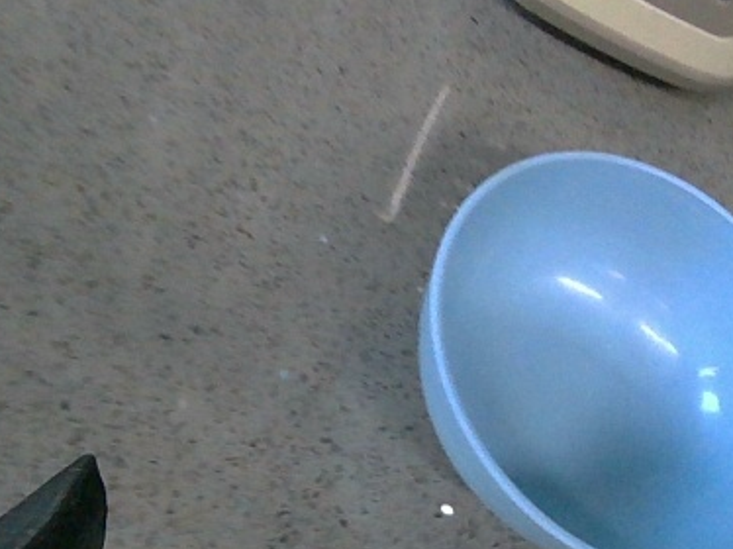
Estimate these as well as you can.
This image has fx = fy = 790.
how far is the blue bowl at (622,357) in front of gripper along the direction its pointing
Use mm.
Looks like 159 mm.
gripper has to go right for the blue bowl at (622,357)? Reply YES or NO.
YES
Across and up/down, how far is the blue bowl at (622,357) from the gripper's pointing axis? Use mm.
It's 89 mm to the right and 83 mm down.
